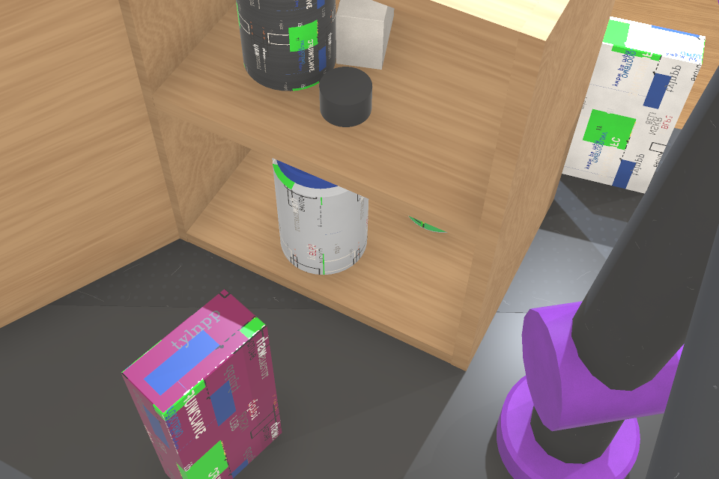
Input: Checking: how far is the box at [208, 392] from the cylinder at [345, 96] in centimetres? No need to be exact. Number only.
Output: 24
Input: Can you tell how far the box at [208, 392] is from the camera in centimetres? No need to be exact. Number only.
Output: 62
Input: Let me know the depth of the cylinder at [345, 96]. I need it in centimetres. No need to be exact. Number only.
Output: 69
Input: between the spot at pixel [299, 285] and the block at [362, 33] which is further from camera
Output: spot at pixel [299, 285]
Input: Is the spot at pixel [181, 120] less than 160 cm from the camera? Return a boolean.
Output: True
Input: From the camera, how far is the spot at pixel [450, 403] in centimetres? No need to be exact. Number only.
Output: 80
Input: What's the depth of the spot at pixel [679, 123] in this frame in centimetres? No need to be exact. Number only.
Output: 211
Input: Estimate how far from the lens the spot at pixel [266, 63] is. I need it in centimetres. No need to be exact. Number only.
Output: 70
